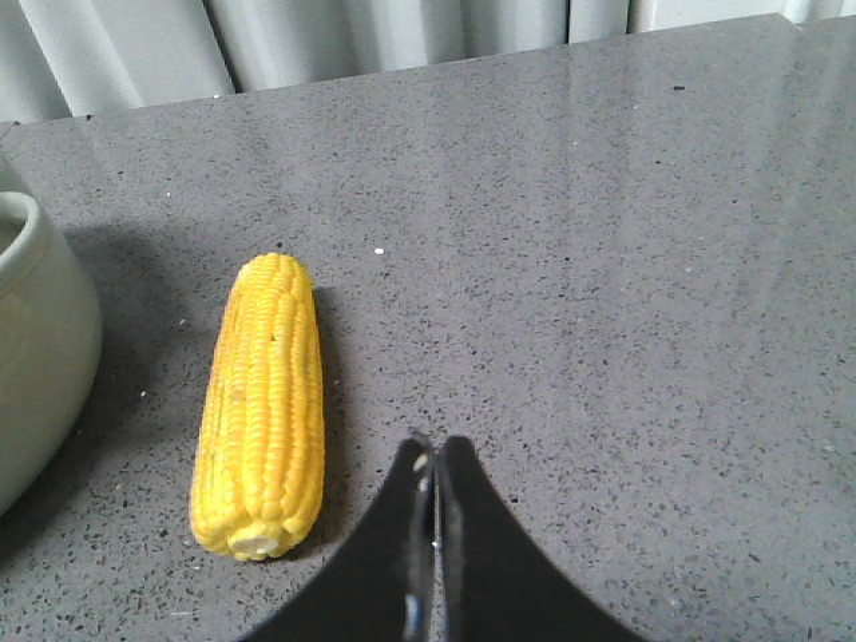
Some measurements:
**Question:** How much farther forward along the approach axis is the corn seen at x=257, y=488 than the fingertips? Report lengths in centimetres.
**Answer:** 10.4

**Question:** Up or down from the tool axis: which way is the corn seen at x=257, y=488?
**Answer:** down

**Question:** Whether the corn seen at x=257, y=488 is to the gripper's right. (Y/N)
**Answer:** N

